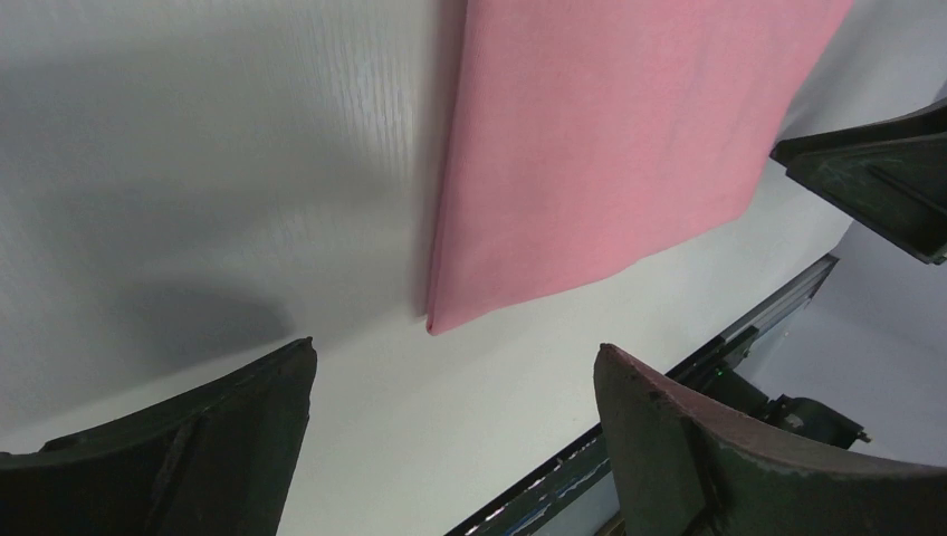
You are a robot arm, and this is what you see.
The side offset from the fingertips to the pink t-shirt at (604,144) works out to 55 mm right.
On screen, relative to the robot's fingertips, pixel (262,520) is lower.
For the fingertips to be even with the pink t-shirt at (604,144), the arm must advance 75 mm.
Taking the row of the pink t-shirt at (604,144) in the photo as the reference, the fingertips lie below it.
